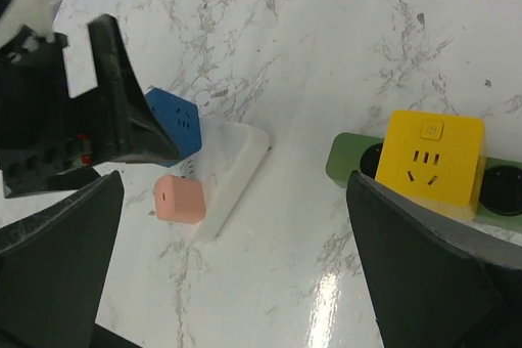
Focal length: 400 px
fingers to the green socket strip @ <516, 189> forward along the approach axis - 6.6 cm
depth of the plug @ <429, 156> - 26.1 cm
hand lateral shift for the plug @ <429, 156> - 12.8 cm right
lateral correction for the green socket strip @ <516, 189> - right
